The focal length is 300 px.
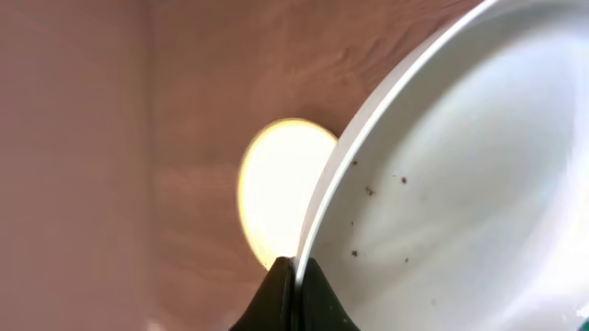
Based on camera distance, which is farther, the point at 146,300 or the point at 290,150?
the point at 146,300

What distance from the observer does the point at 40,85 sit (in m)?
0.51

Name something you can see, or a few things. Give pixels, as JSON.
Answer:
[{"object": "white plate", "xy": [460, 184]}]

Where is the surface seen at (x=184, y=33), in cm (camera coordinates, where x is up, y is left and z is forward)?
(24.8, 20.7, 55.4)

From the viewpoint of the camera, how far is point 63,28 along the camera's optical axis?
21.00 inches

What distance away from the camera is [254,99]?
16.64 inches

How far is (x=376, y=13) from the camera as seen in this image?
299mm

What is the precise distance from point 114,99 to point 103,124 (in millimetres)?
54

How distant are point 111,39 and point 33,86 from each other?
0.536ft

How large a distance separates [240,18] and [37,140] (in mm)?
406

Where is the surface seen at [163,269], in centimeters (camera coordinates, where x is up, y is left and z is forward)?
(-21.3, 27.2, 61.0)

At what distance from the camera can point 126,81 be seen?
1.982 ft

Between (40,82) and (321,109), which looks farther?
(40,82)

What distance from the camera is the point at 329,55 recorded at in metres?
0.34

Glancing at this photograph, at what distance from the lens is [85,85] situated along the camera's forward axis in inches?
21.82

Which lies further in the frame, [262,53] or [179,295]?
[179,295]

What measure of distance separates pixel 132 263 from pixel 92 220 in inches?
4.71

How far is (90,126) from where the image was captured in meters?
0.56
